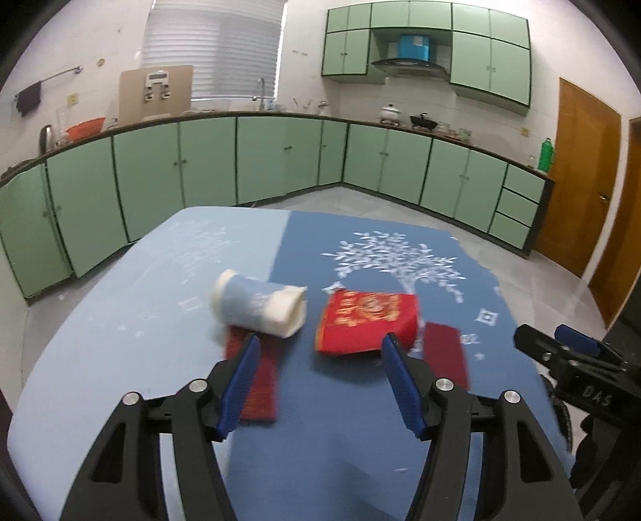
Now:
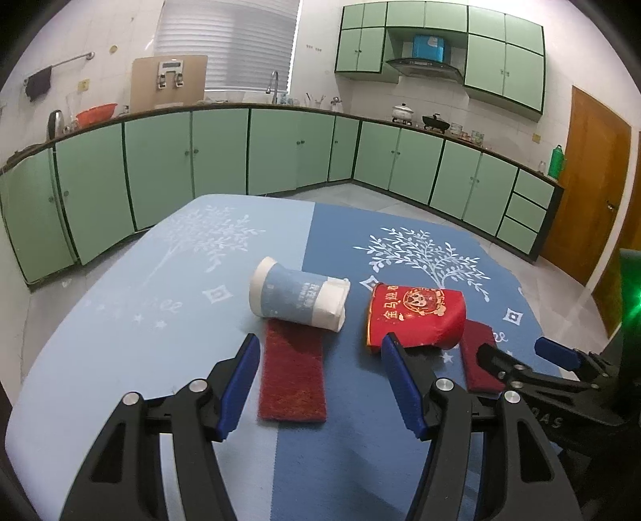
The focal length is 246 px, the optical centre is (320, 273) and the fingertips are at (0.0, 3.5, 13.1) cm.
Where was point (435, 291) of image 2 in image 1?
[390, 296]
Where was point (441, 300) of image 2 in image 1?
[397, 304]
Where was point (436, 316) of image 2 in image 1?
[386, 322]
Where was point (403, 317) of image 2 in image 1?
[355, 322]
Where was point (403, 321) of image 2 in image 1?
[355, 326]
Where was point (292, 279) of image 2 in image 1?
[246, 289]
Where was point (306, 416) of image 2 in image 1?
[257, 415]
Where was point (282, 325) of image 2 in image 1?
[241, 331]
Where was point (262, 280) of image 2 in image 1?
[222, 291]
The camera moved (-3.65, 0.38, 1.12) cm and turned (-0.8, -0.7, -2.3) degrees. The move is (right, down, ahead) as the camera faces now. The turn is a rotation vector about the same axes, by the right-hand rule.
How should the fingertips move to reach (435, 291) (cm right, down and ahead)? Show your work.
Match in image 1: (390, 296)
Lens distortion: too large to triangulate
Depth ≈ 19.8 cm
Right of the camera ≈ 10.0 cm
Down from the camera ≈ 1.6 cm
Offset = (right, down, depth) − fingertips = (10.0, 1.6, 19.8) − (0.0, 3.5, 13.1) = (10.0, -1.9, 6.7) cm
If I closed now, would that point be between the fingertips? no
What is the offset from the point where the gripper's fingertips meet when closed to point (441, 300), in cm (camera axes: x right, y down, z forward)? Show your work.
Match in image 1: (397, 304)
Lens distortion: too large to triangulate
Depth ≈ 18.7 cm
Right of the camera ≈ 10.1 cm
Down from the camera ≈ 2.3 cm
Offset = (right, down, depth) − fingertips = (10.1, 2.3, 18.7) − (0.0, 3.5, 13.1) = (10.1, -1.2, 5.6) cm
If I closed now, would that point be between the fingertips? no
